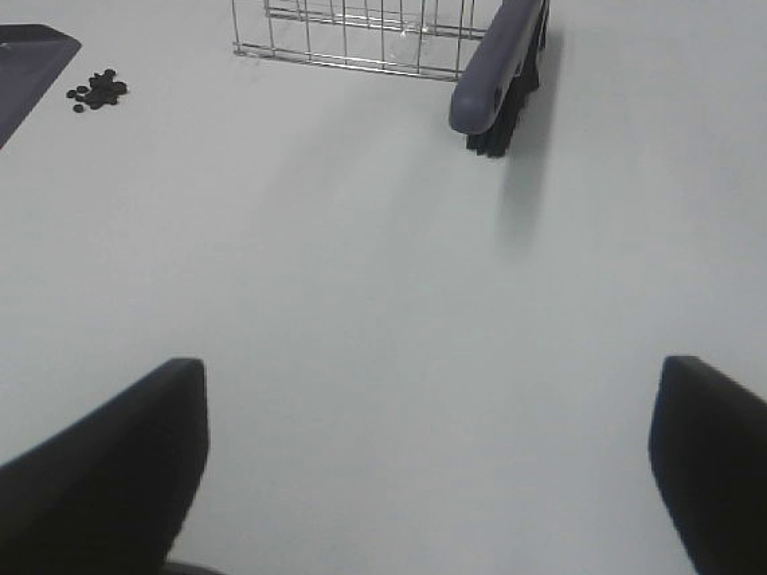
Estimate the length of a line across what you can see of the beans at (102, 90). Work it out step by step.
Actual size ≈ 4.8 cm
Opposite edges: (74, 109), (118, 80)
Size in the image = √((118 - 74)² + (109 - 80)²) = 53 px
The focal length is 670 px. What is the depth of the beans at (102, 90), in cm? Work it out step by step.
Depth = focal length × actual size / size in the image = 670 × 4.8 / 53 = 60.7 cm
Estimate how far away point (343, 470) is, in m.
0.362
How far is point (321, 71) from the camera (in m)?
0.638
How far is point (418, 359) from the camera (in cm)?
41.4
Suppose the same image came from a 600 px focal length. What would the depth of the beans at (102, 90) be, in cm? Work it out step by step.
Depth = focal length × actual size / size in the image = 600 × 4.8 / 53 = 54.3 cm
